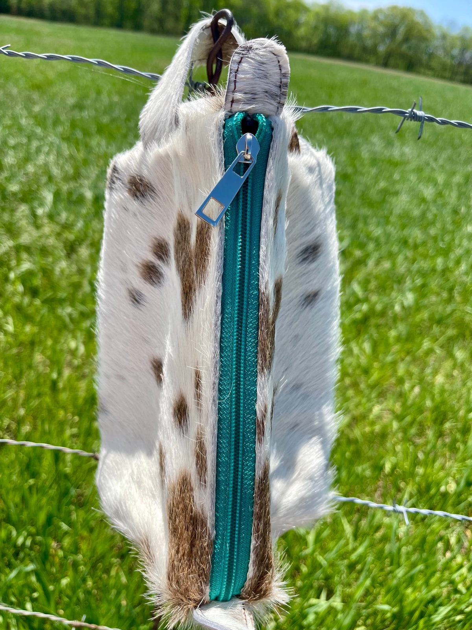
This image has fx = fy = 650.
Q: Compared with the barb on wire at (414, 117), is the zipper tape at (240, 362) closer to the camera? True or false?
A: True
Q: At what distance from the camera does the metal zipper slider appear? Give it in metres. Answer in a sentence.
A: Seen from the camera, the metal zipper slider lies at a depth of 0.259 metres.
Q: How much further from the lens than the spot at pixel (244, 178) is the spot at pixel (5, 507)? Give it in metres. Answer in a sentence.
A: The distance from the camera to the spot at pixel (5, 507) exceeds that to the spot at pixel (244, 178) by 0.228 metres.
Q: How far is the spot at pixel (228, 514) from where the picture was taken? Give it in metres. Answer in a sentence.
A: The depth of the spot at pixel (228, 514) is 0.273 metres.
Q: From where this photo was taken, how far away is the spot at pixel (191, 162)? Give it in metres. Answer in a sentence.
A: The camera sees the spot at pixel (191, 162) at a depth of 0.284 metres.
